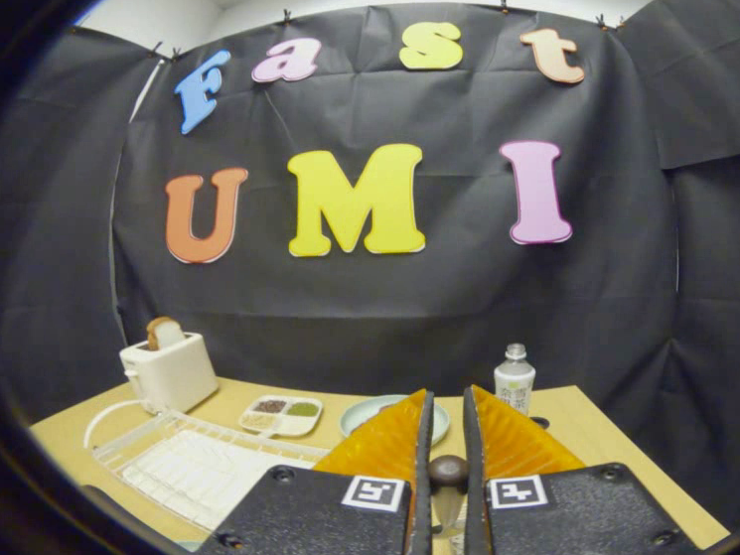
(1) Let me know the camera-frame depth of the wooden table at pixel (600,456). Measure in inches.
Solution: 12.5 inches
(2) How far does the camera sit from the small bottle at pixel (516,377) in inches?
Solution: 15.5 inches
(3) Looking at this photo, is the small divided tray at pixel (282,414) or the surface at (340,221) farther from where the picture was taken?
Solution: The surface at (340,221)
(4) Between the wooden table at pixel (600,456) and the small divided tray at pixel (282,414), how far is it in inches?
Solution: 23.6 inches
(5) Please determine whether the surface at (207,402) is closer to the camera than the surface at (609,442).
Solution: Nope
